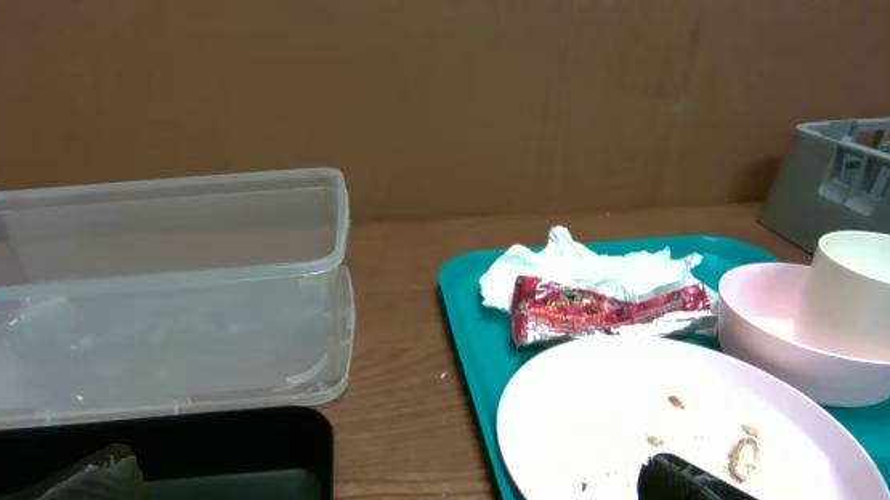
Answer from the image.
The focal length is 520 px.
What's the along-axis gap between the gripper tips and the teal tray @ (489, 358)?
around 9.8 inches
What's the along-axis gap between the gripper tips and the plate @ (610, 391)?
around 7.9 inches
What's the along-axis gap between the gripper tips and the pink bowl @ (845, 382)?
around 6.8 inches
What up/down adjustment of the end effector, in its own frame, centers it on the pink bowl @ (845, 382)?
down 4.2 inches
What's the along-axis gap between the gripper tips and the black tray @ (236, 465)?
around 6.0 inches
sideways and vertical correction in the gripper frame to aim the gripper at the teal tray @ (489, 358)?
right 2.7 inches, down 5.5 inches
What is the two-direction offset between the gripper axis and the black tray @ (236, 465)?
left 3.6 inches, down 5.9 inches
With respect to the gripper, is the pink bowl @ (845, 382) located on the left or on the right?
right
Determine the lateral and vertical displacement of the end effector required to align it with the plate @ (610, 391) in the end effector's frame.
right 5.5 inches, down 5.2 inches
